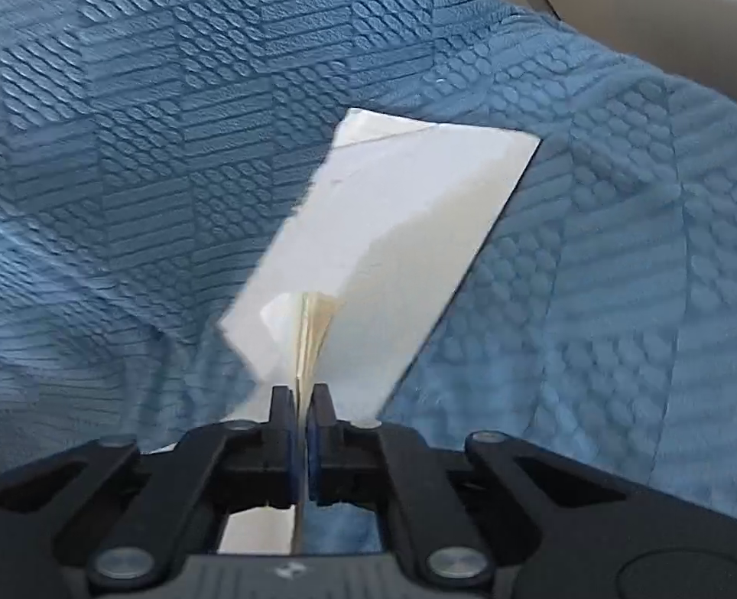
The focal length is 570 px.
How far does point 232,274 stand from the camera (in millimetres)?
405

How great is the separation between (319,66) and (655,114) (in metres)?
0.217

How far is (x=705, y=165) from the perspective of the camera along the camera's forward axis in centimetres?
19.6

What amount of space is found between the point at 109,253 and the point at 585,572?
1.214 ft

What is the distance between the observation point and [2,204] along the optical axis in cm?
31.8

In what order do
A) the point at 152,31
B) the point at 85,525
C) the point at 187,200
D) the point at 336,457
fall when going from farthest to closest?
the point at 187,200, the point at 152,31, the point at 336,457, the point at 85,525

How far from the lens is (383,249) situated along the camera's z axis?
320mm

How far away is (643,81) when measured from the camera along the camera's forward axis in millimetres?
235

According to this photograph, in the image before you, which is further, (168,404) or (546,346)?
(168,404)

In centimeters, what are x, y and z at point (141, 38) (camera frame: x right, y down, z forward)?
(-13.5, -16.0, 30.2)

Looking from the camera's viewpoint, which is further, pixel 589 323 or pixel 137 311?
pixel 137 311

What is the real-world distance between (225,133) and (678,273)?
284mm

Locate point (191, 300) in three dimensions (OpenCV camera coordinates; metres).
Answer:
(-0.128, 0.001, 0.400)

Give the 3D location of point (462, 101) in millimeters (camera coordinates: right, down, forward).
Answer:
(59, -118, 328)

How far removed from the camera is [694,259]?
0.187 meters

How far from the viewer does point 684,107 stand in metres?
0.212

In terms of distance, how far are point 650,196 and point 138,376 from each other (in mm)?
363

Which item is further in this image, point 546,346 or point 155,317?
point 155,317

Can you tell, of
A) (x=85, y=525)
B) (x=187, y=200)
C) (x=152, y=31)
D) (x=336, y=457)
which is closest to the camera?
(x=85, y=525)

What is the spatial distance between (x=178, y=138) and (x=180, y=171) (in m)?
0.023

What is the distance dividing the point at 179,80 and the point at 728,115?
0.305 m

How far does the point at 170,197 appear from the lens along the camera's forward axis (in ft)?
1.184

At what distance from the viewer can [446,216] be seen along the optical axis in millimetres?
295
